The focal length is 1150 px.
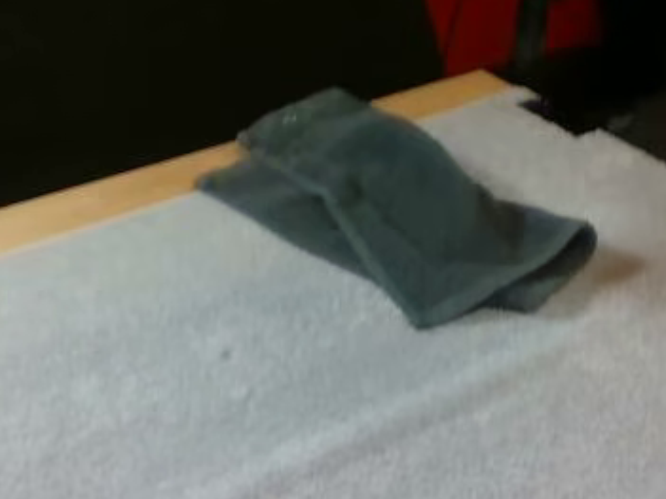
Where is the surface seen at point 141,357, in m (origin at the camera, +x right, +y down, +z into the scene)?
(-0.106, 0.060, 0.641)

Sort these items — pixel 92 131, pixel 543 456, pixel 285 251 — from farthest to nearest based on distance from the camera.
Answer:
pixel 92 131, pixel 285 251, pixel 543 456

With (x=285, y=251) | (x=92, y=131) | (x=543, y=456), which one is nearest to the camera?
(x=543, y=456)

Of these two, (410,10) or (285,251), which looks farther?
(410,10)

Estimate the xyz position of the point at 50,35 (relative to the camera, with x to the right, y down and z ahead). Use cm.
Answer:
(-29.5, -22.4, 122.8)

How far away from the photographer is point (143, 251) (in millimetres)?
732

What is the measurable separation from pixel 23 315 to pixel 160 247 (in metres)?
0.103

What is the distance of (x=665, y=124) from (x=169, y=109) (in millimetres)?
617

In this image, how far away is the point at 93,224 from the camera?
0.759 metres

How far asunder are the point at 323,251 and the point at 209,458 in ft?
0.660

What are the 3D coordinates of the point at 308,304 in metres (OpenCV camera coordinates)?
(-0.015, 0.033, 0.686)

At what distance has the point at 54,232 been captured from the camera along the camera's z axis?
751 mm

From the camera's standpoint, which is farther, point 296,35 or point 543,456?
point 296,35

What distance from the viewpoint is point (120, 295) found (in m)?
0.692

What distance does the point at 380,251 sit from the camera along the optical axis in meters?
0.730

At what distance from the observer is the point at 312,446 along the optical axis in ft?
1.910

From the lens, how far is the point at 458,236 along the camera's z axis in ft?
2.433

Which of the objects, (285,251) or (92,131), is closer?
(285,251)

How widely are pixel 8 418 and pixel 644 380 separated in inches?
13.31

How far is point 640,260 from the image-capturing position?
2.415 ft

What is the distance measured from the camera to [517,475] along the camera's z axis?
565 mm

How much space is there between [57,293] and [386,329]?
196mm

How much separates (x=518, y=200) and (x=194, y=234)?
22.6cm
